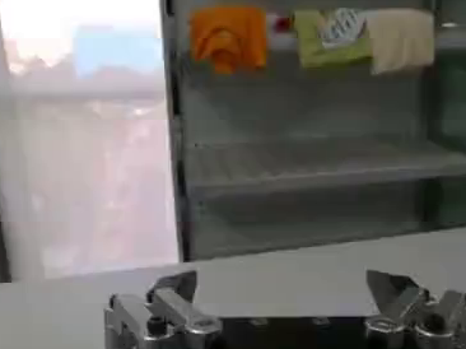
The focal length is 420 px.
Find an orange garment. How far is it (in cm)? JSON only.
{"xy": [228, 28], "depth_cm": 98.9}
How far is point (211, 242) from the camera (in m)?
1.510
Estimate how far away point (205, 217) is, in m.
1.490
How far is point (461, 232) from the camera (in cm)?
62.2
